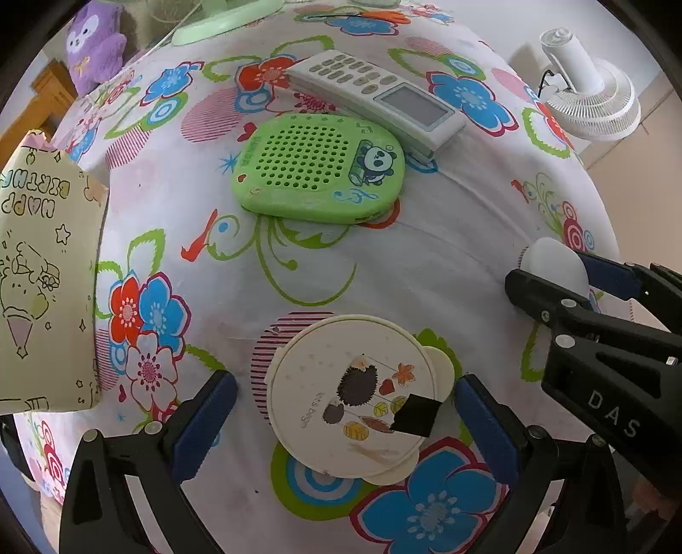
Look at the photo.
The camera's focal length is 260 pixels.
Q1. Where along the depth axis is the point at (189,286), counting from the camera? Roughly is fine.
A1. 12 cm

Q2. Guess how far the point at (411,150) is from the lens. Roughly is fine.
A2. 13 cm

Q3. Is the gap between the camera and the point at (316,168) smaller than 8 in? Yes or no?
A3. yes

